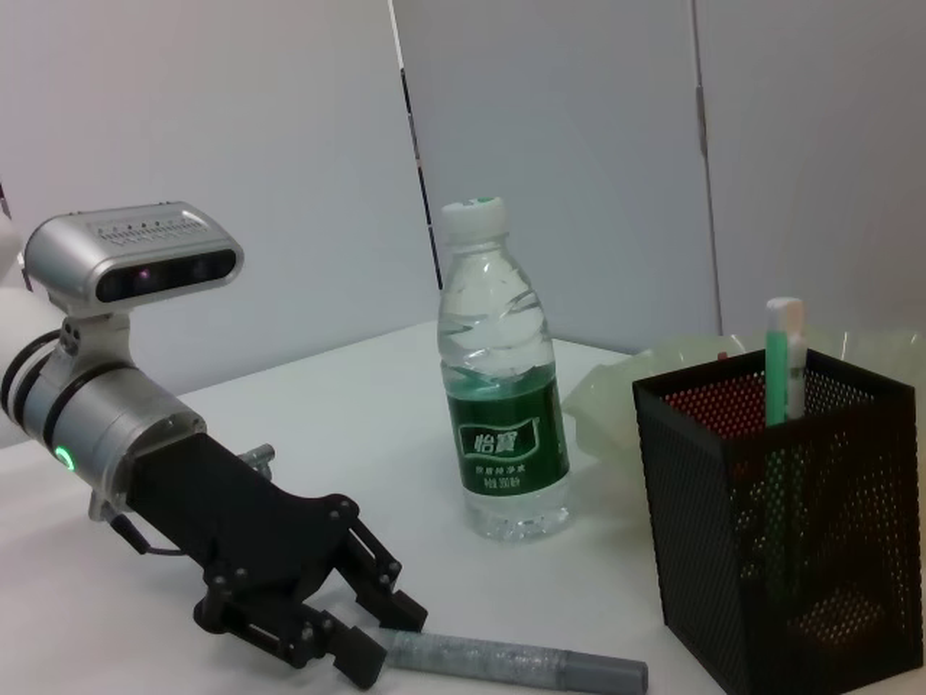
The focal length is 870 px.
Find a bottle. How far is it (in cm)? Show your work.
Location: (494, 339)
Opposite edges: (475, 200), (522, 539)
Size in the image = √((522 - 475)² + (539 - 200)²) = 342 px
True size ≈ 18.1 cm
Distance = focal length × true size / size in the image = 870 × 18.1 / 342 = 46.0 cm
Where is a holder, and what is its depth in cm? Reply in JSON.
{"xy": [786, 524], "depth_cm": 30.1}
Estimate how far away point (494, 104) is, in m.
0.826
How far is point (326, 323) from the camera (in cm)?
94.5
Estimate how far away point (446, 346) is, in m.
0.454
